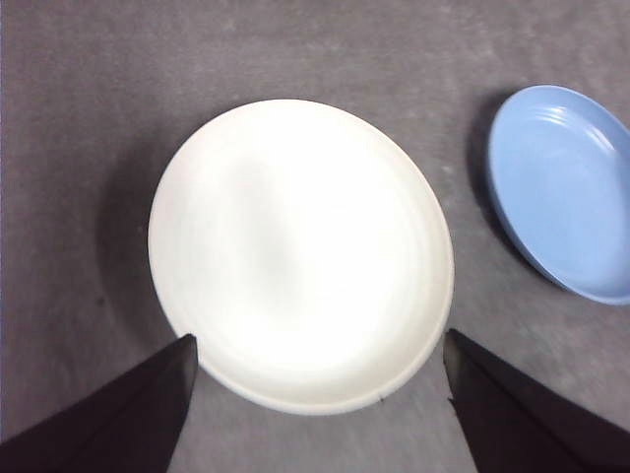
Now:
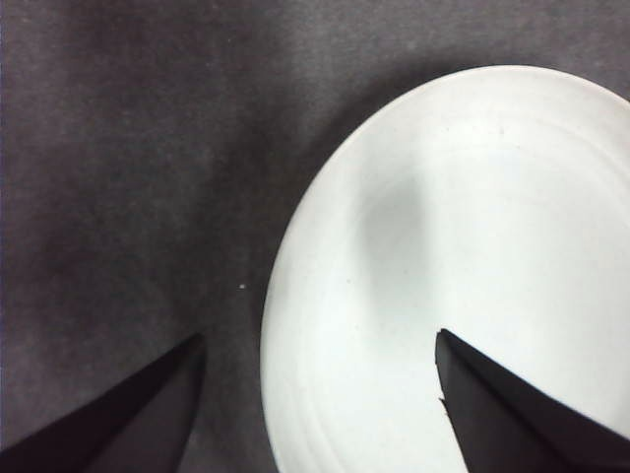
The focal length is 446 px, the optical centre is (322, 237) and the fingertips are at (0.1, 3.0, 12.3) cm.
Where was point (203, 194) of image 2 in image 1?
[112, 179]
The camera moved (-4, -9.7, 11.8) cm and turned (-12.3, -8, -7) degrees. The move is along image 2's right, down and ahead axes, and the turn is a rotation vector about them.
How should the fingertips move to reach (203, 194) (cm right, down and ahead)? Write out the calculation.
In image 1: (112, 179)
Lens distortion: small
Corrected for the turn = (112, 179) rotated by (12.3, 8, 7) degrees = (189, 61)
Disparity in y = 61 - 194 = -133 px
Pixels from centre = 61 - 237 = -176 px
Depth = (focal length * move down - pixels from centre * move ahead) / disparity = (446 * (-9.7) - (-176) * 11.8) / (-133) = (-4326.2 - (-2076.8)) / (-133) = -2249.4 / (-133) = 16.9 cm
Right of the camera = (x - centre x) * depth / focal length = (203 - 322) * 16.9 / 446 = -4.5 cm
Down from the camera = (y - centre y) * depth / focal length = (194 - 237) * 16.9 / 446 = -1.6 cm
Offset = (right, down, depth) - fingertips = (-4.5, -1.6, 16.9) - (0.1, 3.0, 12.3) = (-4.6, -4.6, 4.6) cm
Would the fingertips close on that exact spot? no
